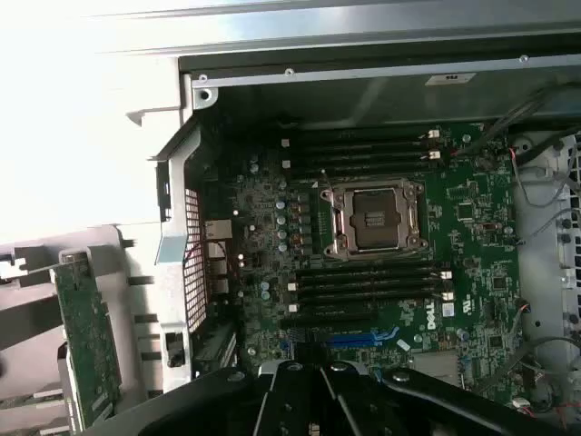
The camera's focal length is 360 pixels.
Roughly how far is the spot at pixel (197,46) from the spot at pixel (358,200) in the actual scene (m)? Answer: 0.209
Depth to the spot at pixel (86,173), please. Measure in m. Answer: 0.373
Say the depth of the spot at pixel (358,200). Measure in m. Answer: 0.354
depth from camera for the spot at pixel (507,120)
Measure in m. Answer: 0.298
please estimate depth for the spot at pixel (197,46)
Measure in m. Answer: 0.200
So how far away from us is the spot at pixel (561,135) in this picture (m)? Answer: 0.352
How far do you reckon the spot at pixel (561,135) is from the spot at pixel (383,269) (m)? Answer: 0.222
Tell me the distance between the camera and the spot at pixel (26,376). Measure in m. Answer: 0.361
